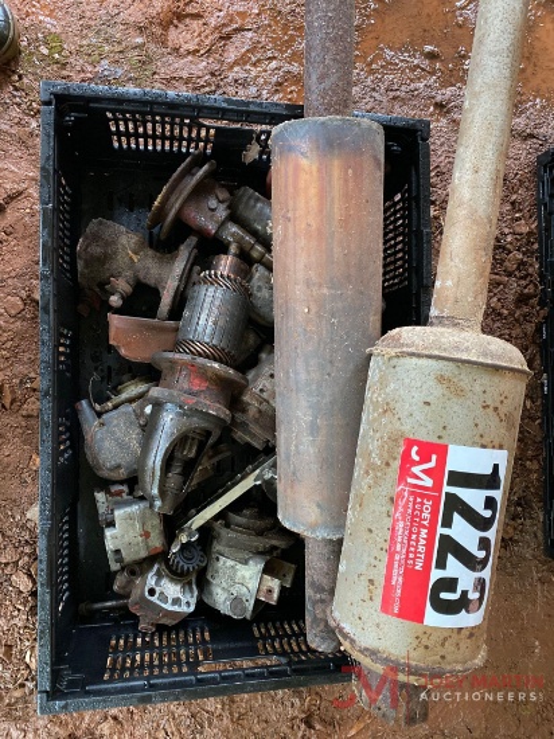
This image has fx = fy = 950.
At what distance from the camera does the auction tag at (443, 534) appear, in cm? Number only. 76.8
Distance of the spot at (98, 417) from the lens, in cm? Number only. 101.2
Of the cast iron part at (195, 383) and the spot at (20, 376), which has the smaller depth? cast iron part at (195, 383)
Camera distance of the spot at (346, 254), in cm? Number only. 80.9
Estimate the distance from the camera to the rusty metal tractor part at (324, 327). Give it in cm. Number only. 81.2
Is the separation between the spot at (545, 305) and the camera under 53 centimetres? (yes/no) no
